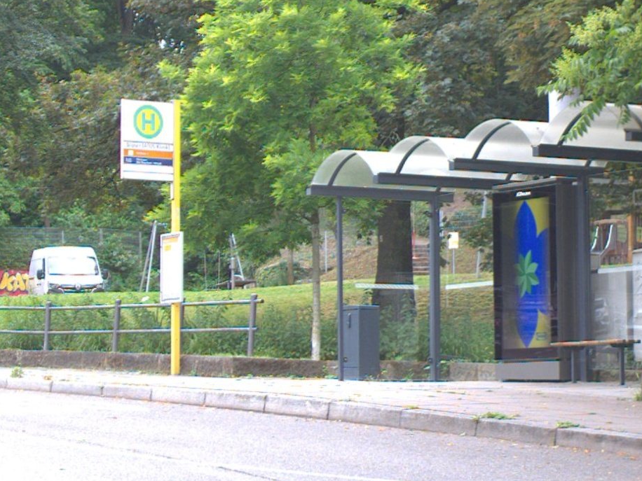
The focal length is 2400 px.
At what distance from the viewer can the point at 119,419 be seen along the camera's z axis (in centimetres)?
2250

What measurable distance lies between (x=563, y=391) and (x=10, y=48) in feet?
52.8

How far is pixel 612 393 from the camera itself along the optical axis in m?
23.8

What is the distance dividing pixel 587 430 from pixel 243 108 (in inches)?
613

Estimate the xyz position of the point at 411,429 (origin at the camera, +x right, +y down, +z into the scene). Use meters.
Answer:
(0.78, 1.64, 20.90)

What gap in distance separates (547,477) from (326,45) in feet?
59.3

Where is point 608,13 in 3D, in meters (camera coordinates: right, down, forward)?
(2.38, -1.87, 20.02)

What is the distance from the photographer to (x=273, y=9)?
3490 cm

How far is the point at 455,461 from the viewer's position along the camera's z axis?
58.8 feet

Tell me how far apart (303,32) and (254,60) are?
86 centimetres

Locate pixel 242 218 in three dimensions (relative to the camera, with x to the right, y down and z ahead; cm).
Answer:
(-117, -32, 3551)

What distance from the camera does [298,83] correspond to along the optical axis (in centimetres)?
3456

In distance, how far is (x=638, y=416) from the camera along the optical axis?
2087 cm

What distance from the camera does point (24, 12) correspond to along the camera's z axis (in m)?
38.5

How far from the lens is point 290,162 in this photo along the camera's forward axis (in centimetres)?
3266

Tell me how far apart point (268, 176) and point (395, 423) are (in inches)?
575

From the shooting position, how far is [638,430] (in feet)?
62.2
